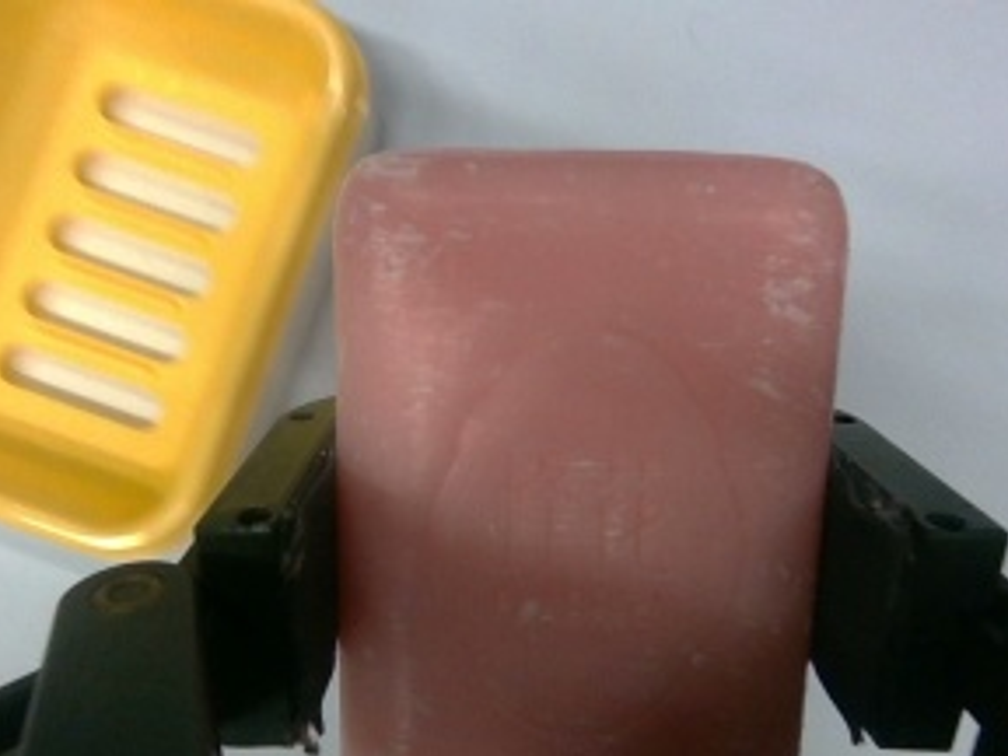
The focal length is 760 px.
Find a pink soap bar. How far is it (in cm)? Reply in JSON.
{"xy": [593, 292], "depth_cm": 6.5}
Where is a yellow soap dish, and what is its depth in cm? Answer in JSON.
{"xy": [61, 306], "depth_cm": 18.6}
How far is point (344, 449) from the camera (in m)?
0.072
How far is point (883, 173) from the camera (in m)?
0.204
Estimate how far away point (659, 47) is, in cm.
20.4
